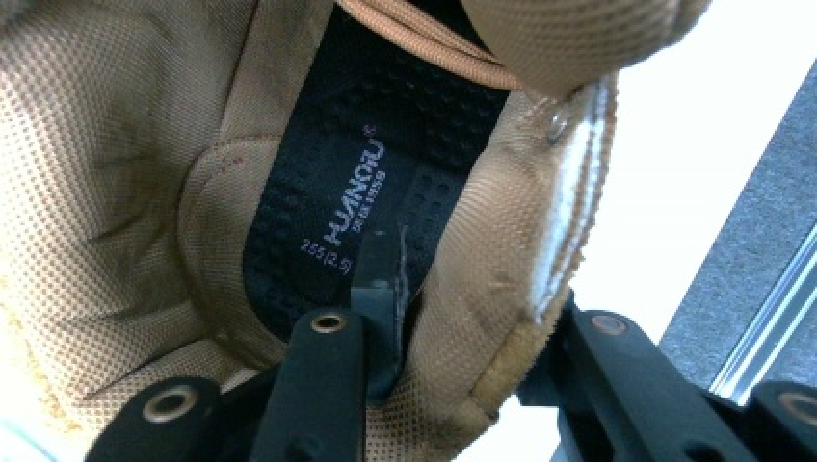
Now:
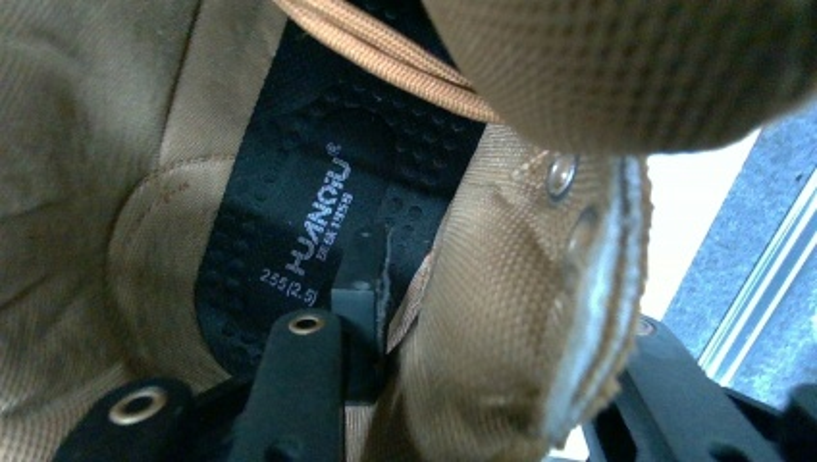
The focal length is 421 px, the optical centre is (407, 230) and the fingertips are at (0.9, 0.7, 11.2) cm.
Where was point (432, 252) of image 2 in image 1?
[451, 218]
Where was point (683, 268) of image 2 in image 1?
[697, 267]
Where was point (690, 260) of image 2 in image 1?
[706, 261]
